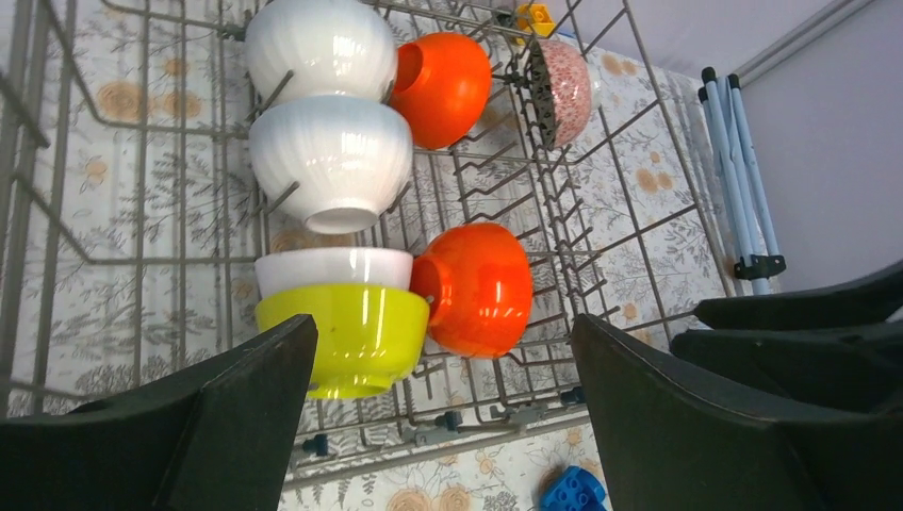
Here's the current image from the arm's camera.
<question>From the wrist camera view, is the white bowl seen at 321,37 on the gripper's left side?</question>
<answer>yes</answer>
<question>sideways offset the orange bowl seen at 443,80 vs gripper</question>
<answer>left 0.7 centimeters</answer>
<question>Find the left/right offset of the yellow-green bowl seen at 371,318 relative to the tips of the gripper.</question>
<answer>left 4.5 centimeters</answer>
<question>How far must you still advance to be level with the white bowl seen at 321,37?</question>
<answer>23.8 centimeters</answer>
